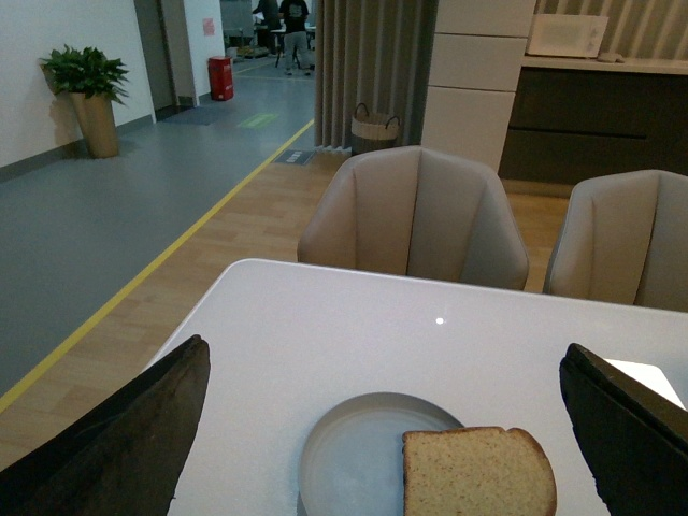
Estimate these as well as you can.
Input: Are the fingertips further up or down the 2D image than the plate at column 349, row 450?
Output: Up
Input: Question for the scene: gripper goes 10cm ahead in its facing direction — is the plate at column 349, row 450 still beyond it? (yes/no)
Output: Yes
